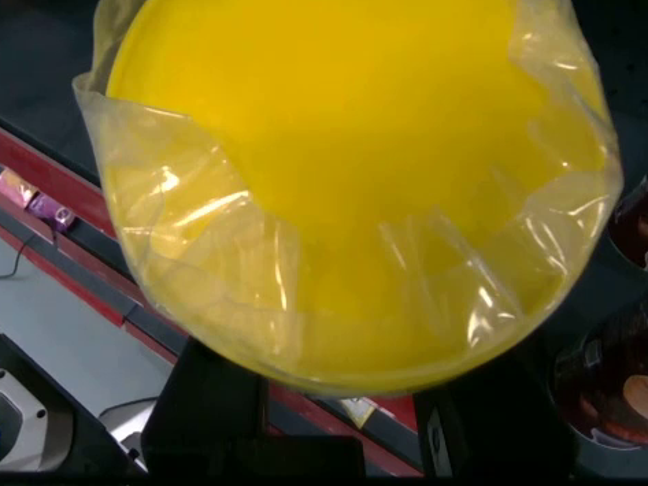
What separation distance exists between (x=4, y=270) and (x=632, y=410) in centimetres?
158.8

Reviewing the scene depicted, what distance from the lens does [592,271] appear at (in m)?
0.322

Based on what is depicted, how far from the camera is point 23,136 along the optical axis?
1.335 feet

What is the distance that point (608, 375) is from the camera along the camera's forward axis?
217 millimetres

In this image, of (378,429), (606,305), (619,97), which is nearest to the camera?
(606,305)

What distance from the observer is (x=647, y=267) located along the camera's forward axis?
0.315 m

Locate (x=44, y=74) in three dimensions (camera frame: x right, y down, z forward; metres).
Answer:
(-0.287, -0.173, 0.446)

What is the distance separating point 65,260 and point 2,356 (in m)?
0.940

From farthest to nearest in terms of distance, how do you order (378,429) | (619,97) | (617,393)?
1. (378,429)
2. (619,97)
3. (617,393)

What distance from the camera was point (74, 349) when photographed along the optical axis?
47.50 inches

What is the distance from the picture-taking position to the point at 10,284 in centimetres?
131.6

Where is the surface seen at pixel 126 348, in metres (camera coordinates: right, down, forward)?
(-0.535, 0.287, 1.194)

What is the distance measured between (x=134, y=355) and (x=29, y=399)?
33.09 inches

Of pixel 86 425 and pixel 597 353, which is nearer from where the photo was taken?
pixel 597 353

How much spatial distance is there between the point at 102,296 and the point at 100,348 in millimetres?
143

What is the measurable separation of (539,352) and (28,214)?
0.935m

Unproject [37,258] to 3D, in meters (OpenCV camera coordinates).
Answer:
(-0.849, 0.045, 1.287)

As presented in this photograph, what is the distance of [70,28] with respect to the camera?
483 mm

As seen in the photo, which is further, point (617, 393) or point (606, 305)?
point (606, 305)

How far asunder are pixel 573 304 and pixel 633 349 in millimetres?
117

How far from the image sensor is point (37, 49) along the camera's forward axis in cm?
46.7

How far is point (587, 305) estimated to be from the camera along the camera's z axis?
0.309m
